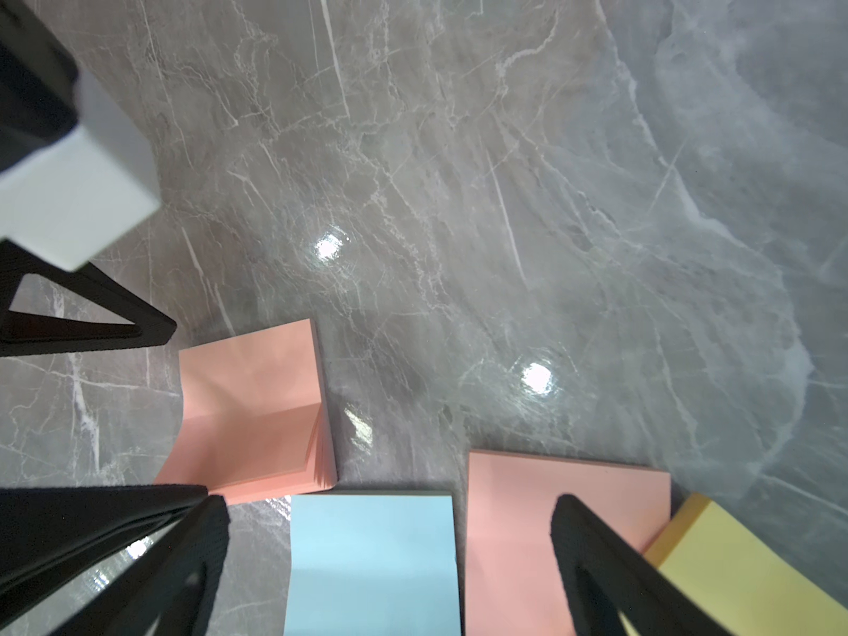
[request] How close are the fingertips to the blue page, distance-wise? Roughly is fine. Say it as you would aloud.
[reply] Eighty-four millimetres.
[request] How far is the fingertip position from the pink paper at 254,449? Roughly is fine. Say it as you would aloud.
[reply] Eighty-nine millimetres.
